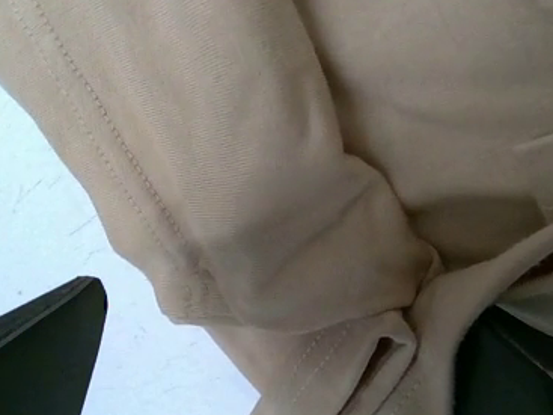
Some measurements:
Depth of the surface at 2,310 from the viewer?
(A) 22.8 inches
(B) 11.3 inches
B
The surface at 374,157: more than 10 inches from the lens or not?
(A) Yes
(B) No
B
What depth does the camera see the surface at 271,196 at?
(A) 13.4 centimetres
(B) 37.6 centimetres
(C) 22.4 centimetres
A
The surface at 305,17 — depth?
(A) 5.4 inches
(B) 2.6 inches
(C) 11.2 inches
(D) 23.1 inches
A
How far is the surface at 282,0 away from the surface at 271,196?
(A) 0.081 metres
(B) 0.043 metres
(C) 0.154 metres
B
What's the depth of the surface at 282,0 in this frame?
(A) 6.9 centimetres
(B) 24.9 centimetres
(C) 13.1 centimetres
C
